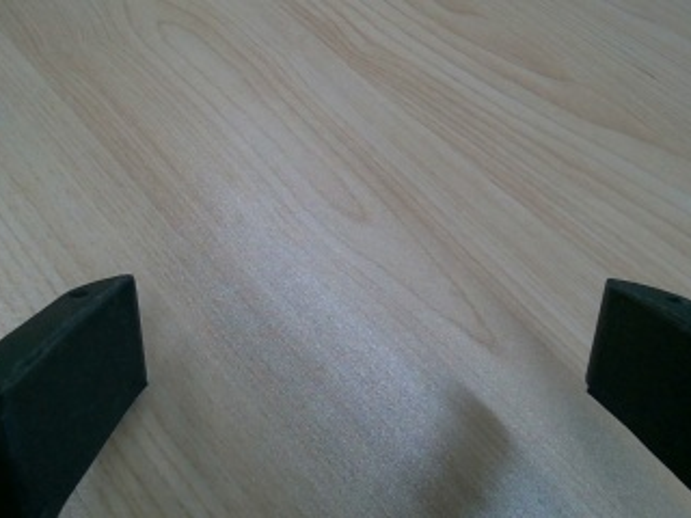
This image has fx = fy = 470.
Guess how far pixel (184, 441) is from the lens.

Roughly 9.1cm.

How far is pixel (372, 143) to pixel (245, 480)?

Roughly 10.3cm.

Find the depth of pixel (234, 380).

Roughly 10.0cm.

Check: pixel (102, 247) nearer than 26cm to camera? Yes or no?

Yes.

